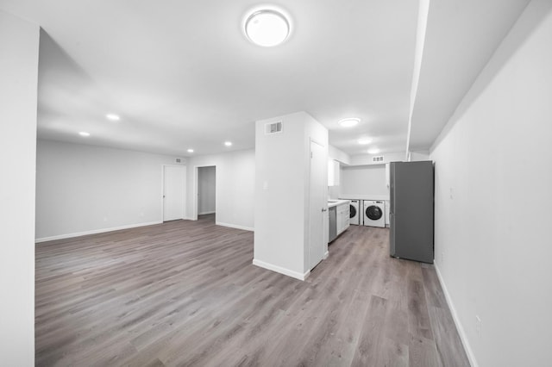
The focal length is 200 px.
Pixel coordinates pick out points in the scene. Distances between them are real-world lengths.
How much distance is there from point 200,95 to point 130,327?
2621 mm

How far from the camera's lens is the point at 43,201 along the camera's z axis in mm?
4793

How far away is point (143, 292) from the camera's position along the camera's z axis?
2.55 metres

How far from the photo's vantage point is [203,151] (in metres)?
6.69

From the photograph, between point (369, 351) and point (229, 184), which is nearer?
point (369, 351)

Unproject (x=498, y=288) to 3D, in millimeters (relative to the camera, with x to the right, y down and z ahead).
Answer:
(1319, 620, 1171)

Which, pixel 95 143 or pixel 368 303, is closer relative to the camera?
pixel 368 303

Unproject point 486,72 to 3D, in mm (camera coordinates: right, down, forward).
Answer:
(1454, -764, 1364)

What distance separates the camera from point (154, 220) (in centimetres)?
694

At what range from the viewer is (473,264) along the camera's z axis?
5.21ft

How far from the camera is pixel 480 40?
114 centimetres

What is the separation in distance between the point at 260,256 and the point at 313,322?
1538mm

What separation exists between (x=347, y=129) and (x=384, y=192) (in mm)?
4341

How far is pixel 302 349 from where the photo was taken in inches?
66.0

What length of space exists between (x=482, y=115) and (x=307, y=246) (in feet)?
7.80

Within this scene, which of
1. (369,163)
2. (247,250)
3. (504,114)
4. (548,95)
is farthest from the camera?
(369,163)

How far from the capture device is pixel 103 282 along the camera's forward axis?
9.27 feet

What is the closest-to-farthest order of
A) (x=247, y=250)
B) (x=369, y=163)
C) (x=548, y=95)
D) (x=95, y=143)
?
(x=548, y=95) → (x=247, y=250) → (x=95, y=143) → (x=369, y=163)

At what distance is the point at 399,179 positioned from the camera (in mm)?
3709

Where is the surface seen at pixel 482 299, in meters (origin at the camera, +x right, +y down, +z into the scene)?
(1.46, 0.82, 1.40)

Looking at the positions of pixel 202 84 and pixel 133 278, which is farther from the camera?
pixel 133 278

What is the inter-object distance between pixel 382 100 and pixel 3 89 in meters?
3.33

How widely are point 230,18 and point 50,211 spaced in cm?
662
